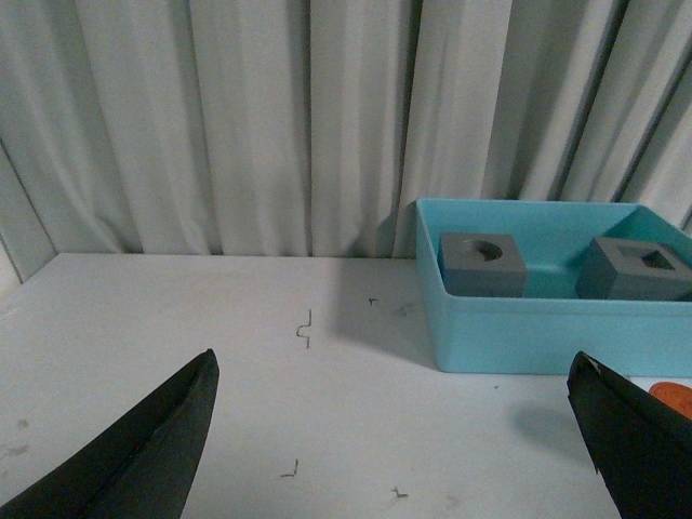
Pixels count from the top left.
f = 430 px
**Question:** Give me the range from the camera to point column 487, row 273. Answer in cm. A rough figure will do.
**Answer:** The depth is 48 centimeters.

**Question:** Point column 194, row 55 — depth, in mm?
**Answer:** 499 millimeters or so.

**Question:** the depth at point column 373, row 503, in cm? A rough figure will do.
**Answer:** Maybe 34 centimeters.

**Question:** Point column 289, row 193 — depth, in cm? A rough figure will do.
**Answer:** Looks like 59 centimeters.

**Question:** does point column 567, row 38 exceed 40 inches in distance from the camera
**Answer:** nope

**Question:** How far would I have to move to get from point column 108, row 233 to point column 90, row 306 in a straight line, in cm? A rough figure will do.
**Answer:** I'd say 14 centimeters.

